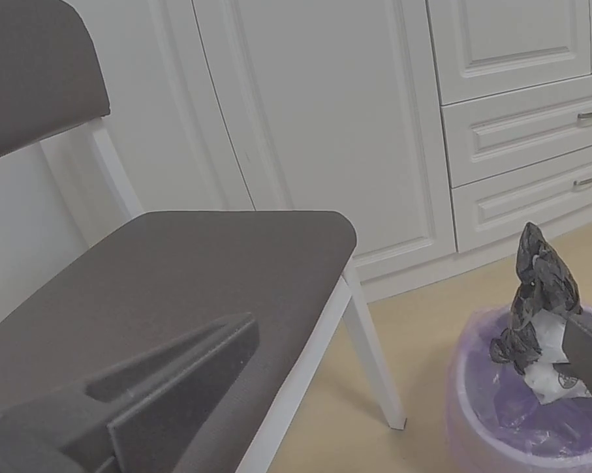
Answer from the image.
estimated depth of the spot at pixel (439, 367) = 62.4 cm.
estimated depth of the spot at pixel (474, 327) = 40.4 cm.
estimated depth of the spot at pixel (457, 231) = 71.8 cm.
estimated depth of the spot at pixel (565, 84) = 51.1 cm.
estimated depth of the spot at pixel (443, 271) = 78.7 cm.
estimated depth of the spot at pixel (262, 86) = 56.0 cm.
